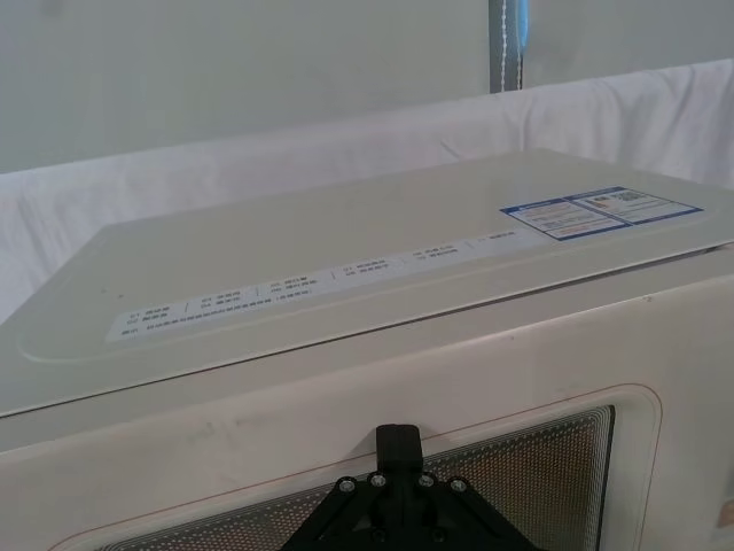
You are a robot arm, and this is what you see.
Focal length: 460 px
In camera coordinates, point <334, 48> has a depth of 66.6 cm.
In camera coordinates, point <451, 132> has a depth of 48.9 cm.
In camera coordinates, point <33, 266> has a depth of 46.3 cm.
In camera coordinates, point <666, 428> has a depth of 21.0 cm.
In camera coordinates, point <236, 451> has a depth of 17.0 cm.
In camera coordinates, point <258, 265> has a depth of 26.2 cm.
